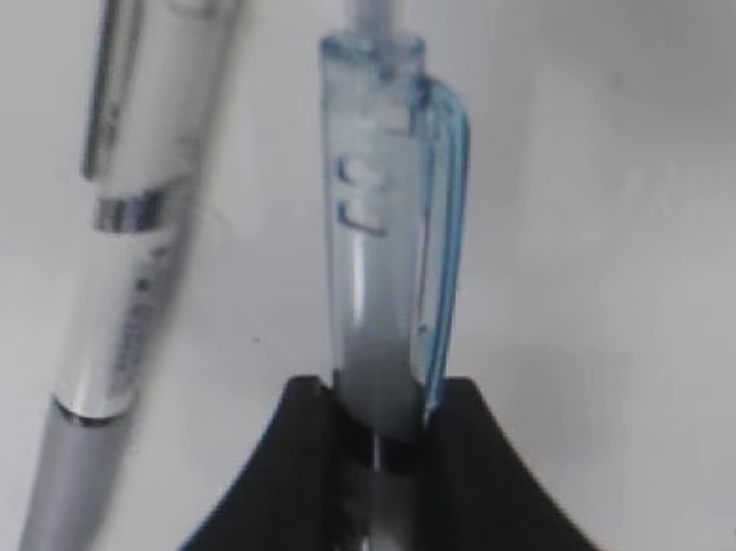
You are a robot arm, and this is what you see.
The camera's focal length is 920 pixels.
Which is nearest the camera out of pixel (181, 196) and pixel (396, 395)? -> Pixel (396, 395)
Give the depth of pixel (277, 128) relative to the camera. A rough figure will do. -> Approx. 13 centimetres
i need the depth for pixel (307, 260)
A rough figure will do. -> Approx. 14 centimetres
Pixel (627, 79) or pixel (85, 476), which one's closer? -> Pixel (627, 79)
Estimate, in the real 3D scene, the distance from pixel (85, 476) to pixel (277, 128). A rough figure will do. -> Approx. 7 centimetres
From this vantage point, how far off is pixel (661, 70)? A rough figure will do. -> Approx. 12 centimetres
